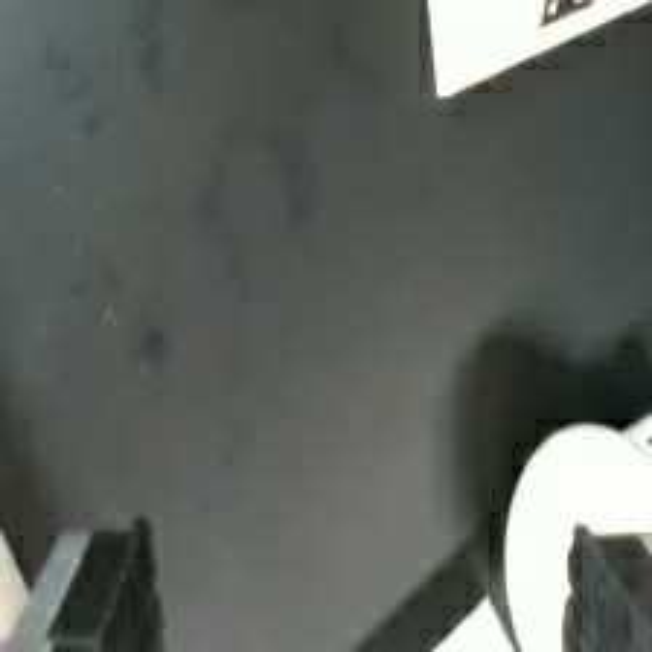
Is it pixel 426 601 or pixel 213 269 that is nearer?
pixel 213 269

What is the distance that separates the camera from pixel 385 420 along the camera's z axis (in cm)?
18.0

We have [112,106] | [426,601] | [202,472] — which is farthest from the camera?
[426,601]

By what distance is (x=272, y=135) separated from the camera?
15.9 centimetres

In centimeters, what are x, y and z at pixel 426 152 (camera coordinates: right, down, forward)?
(3.5, -3.5, 16.9)

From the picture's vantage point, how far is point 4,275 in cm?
15.2

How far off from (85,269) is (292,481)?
8.4 cm

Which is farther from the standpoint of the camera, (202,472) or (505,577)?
(505,577)

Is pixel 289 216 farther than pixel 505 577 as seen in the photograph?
No

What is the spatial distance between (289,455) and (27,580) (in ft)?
0.323

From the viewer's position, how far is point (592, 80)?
0.175 meters

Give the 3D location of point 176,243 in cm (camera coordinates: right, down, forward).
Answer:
(-5.3, -1.5, 15.9)

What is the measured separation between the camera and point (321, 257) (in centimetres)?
16.7

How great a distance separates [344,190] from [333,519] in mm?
73

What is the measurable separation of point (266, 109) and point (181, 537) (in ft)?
0.309

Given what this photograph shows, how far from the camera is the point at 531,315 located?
18.4cm

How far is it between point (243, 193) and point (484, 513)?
0.401ft

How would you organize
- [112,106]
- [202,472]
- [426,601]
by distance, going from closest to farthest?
[112,106] → [202,472] → [426,601]

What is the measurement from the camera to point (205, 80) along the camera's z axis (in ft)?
0.504

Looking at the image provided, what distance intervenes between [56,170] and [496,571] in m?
0.188

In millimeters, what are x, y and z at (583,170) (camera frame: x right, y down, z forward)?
(98, -33, 179)

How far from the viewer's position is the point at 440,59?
0.164 meters

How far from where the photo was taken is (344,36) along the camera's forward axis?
15.9cm
